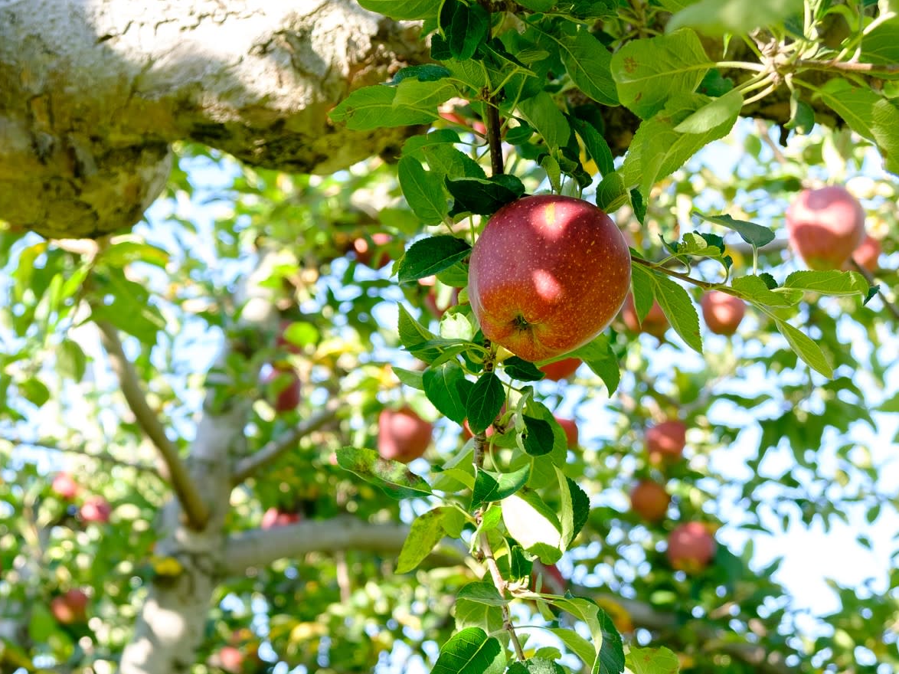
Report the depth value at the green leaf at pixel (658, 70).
30.5 inches
